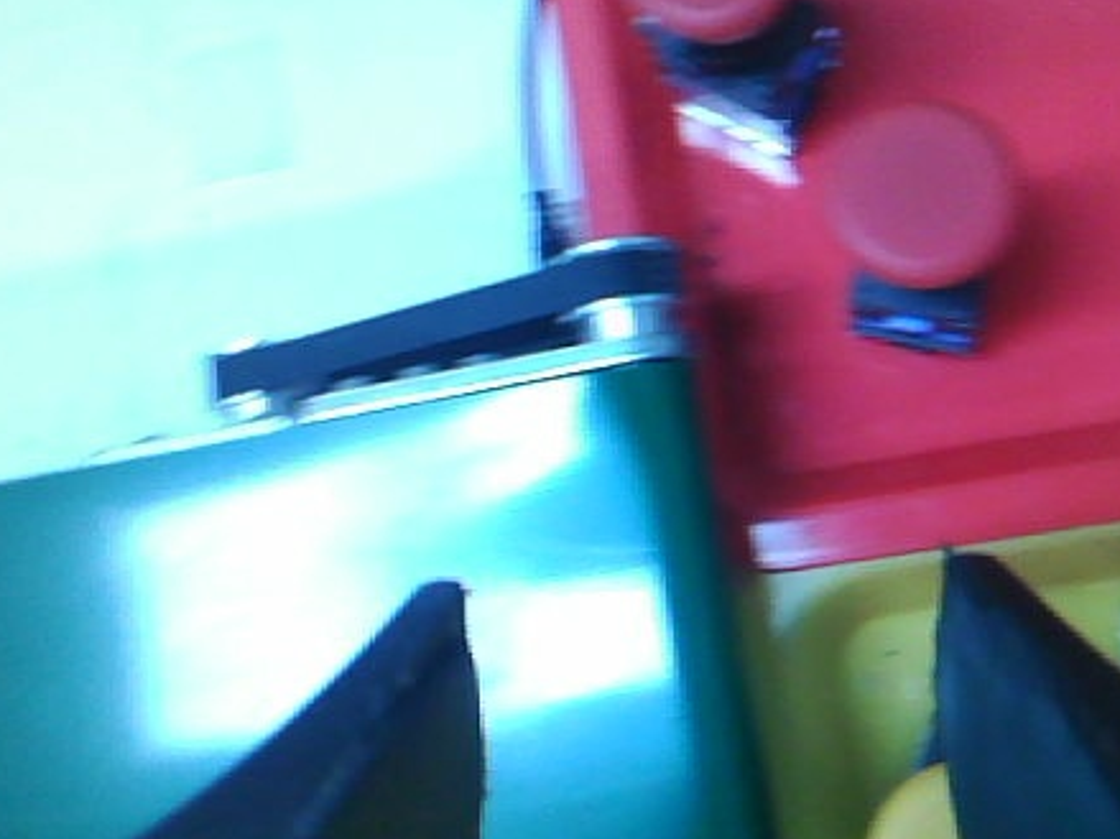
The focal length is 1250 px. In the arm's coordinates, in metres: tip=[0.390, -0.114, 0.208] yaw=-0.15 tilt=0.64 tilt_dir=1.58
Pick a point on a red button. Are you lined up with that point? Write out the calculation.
Red button: at (924, 187)
Going straight down, the gripper lands at: (817, 670)
Gap right in the picture ≈ 0.028 m
Gap up in the picture ≈ 0.088 m
Picture right, in the arm's axes = (cos(yaw), sin(yaw)) = (cos(-0.15), sin(-0.15)) = (0.989, -0.149)
Picture up, in the arm's axes = (-sin(yaw), cos(yaw)) = (0.149, 0.989)
Move = gap right × picture right + gap up × picture up = 0.028 × (0.989, -0.149) + 0.088 × (0.149, 0.989) = (0.041, 0.083) m
Goal = tip + move = (0.390, -0.114) + (0.041, 0.083) = (0.431, -0.031) m
Distance to move = √(0.041² + 0.083²) = 0.093 m
Lined up (within 0.02 m)? 0.093 ≥ 0.02, so no
